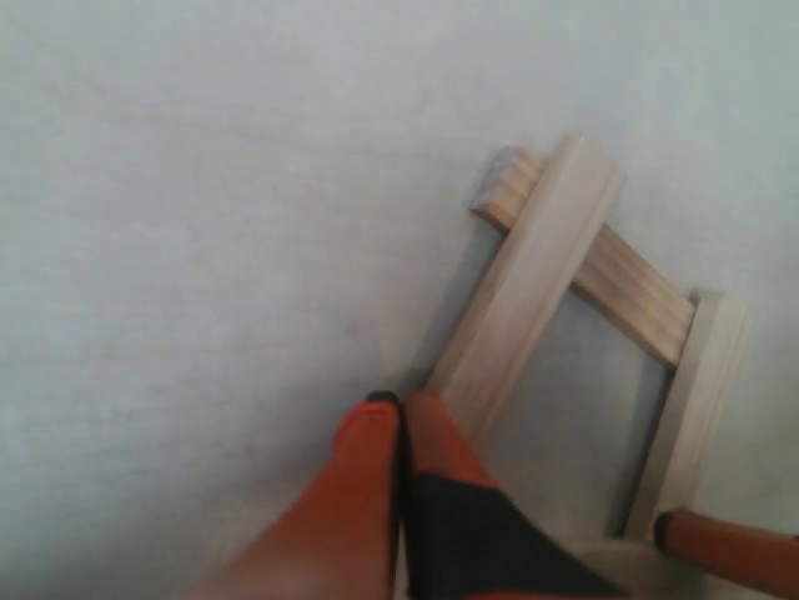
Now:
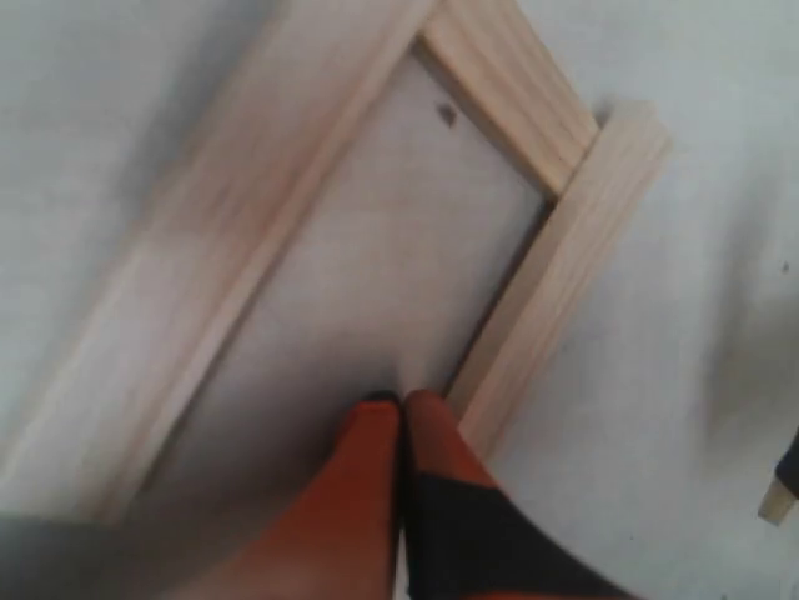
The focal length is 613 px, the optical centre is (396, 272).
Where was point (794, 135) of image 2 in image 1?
out of view
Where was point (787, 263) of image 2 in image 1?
out of view
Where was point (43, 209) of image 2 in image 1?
[120, 423]
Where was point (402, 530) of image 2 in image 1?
on the gripper
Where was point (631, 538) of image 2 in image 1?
out of view
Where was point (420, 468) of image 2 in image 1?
on the gripper
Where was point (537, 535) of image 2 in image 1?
on the gripper
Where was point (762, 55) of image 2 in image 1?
[755, 273]
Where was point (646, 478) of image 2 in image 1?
out of view
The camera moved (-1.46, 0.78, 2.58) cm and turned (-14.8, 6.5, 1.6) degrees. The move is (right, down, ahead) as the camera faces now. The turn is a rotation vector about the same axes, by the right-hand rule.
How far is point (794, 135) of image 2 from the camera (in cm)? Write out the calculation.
Match in image 1: out of view, so can't triangulate
Estimated depth ≈ 21.9 cm
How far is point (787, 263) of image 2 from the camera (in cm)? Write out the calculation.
Match in image 1: out of view, so can't triangulate
Estimated depth ≈ 24.9 cm
